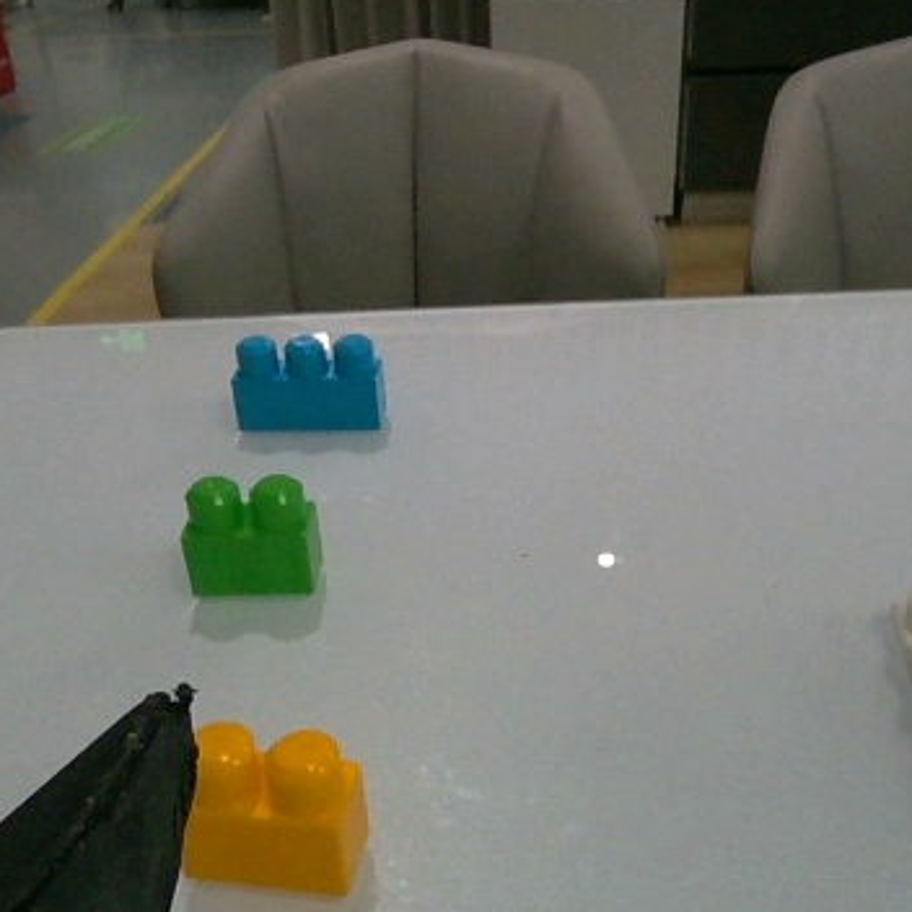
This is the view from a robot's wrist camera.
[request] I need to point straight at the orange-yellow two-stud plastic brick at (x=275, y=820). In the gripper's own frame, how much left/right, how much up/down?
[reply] left 8.5 centimetres and down 22.3 centimetres
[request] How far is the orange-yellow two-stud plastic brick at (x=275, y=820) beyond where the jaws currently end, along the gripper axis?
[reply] 17.4 centimetres
